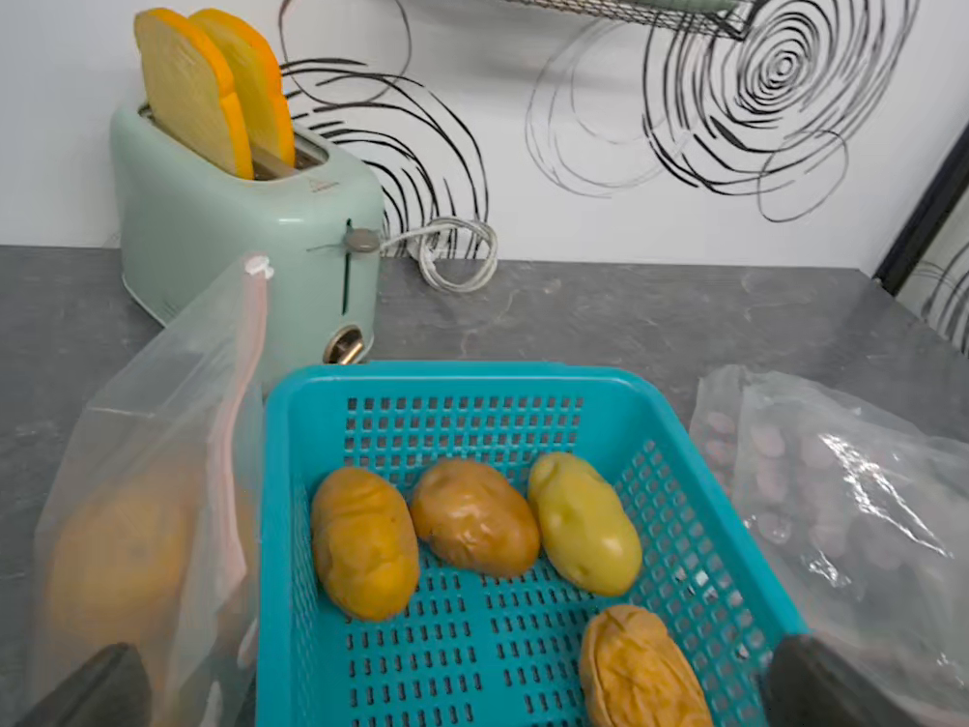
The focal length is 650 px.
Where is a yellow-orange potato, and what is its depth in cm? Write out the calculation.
Location: (472, 518)
Endpoints: (426, 471), (525, 570)
Size in the image = √((525 - 426)² + (570 - 471)²) = 140 px
Real size ≈ 8.5 cm
Distance from the camera = focal length × real size / size in the image = 650 × 8.5 / 140 = 39.5 cm
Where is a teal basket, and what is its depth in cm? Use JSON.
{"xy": [409, 712], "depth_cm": 35.9}
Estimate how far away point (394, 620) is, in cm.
39.7
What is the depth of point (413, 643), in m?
0.388
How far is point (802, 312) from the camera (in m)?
0.798
